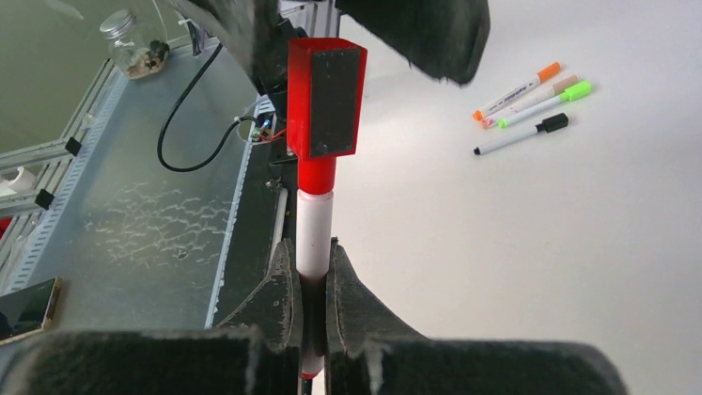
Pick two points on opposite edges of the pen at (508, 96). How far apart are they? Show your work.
Actual span ≈ 12.3 cm
Edge pixels: (475, 118), (559, 65)
Span in the image = √((559 - 475)² + (118 - 65)²) = 99 px
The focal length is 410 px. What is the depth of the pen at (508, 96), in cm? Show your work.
Depth = focal length · actual span / span in the image = 410 · 12.3 / 99 = 50.9 cm
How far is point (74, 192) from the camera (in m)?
0.693
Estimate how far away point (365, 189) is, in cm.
49.5
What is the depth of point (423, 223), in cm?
44.2
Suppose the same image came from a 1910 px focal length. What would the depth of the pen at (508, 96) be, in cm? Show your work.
Depth = focal length · actual span / span in the image = 1910 · 12.3 / 99 = 237.3 cm
